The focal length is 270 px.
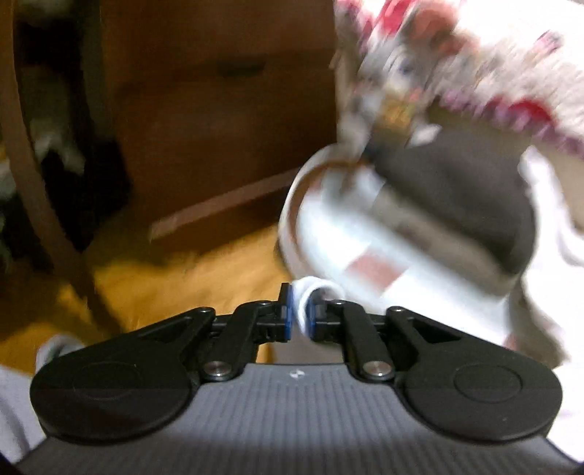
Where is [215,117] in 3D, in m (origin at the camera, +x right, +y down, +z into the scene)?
(-0.094, -0.132, 0.297)

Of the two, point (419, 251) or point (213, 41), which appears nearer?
point (213, 41)

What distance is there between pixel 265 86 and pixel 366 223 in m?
0.258

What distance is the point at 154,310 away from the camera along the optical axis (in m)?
0.301

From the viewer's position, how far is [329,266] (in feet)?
1.150

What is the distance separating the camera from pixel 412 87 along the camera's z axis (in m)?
0.494

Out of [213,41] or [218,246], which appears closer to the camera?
[213,41]

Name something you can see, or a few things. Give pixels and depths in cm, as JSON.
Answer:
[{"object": "floral red-and-white fabric", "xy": [474, 61], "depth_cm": 43.6}, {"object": "brown wooden cabinet", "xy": [204, 121], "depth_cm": 29.1}, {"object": "shirt", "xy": [419, 263], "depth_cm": 35.1}, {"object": "yellow-orange cover", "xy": [175, 277], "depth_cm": 34.9}]

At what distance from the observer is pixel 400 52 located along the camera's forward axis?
48.1 centimetres

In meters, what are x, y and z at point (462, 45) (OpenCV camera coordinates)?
(0.356, -0.389, 0.401)

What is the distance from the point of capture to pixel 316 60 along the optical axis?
337 millimetres

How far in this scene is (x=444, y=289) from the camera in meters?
0.308

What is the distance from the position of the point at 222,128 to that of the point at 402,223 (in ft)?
0.989

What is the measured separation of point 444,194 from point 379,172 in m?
0.113

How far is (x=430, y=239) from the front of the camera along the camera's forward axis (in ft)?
1.259

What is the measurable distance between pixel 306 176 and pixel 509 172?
32.9 centimetres

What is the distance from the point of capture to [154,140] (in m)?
0.264
